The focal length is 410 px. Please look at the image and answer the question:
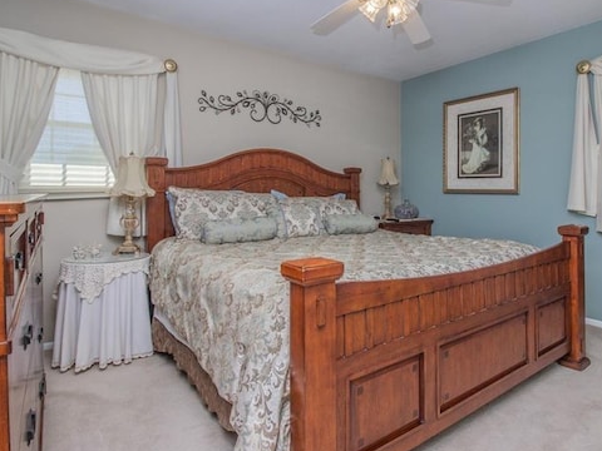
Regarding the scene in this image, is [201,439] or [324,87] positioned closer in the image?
[201,439]

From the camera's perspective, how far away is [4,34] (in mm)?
2867

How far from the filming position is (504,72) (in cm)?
388

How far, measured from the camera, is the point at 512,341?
215 centimetres

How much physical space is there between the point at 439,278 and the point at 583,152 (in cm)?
246

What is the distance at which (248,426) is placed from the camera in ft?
4.96

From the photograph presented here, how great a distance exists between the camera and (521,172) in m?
3.84

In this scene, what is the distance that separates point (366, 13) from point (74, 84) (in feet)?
7.46

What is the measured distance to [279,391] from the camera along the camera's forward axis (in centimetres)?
148

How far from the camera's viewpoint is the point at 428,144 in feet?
15.6

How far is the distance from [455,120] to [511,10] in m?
1.48

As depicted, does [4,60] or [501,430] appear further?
[4,60]

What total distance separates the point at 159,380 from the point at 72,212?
1.47 m

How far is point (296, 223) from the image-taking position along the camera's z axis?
10.9 ft

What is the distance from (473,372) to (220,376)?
119 cm

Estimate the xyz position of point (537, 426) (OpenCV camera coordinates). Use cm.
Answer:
(116, 98, 195)

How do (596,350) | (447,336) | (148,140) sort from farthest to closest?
(148,140) → (596,350) → (447,336)

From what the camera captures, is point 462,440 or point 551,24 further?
point 551,24

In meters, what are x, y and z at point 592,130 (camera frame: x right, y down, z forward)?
(2.47, -0.80, 3.24)

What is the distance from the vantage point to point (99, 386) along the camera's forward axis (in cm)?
260

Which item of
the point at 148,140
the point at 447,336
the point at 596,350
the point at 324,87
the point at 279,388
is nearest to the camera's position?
the point at 279,388

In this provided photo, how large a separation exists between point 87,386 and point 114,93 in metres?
2.10

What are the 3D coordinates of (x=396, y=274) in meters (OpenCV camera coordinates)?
(0.43, 0.22, 1.82)
